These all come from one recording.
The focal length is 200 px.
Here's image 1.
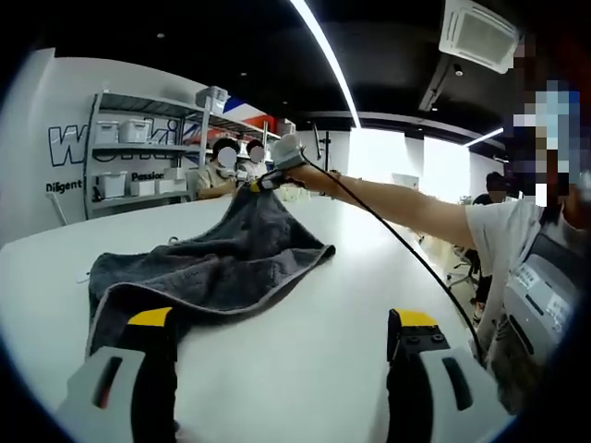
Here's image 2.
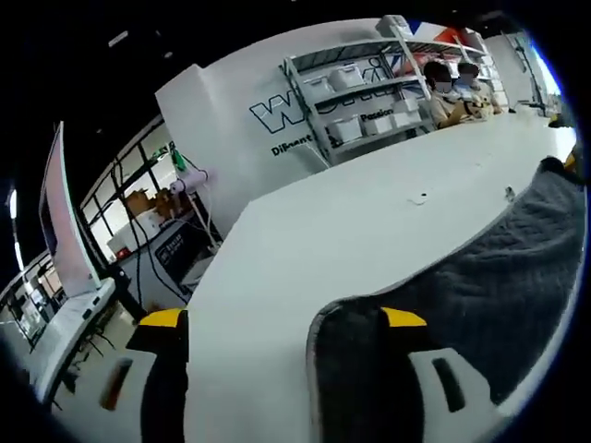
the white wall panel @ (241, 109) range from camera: 2.360 m
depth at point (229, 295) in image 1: 0.243 m
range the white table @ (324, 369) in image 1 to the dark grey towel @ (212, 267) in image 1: 0.221 m
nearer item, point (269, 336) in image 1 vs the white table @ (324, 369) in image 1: the white table @ (324, 369) in image 1
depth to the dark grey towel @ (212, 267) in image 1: 0.284 m
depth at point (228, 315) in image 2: 0.248 m
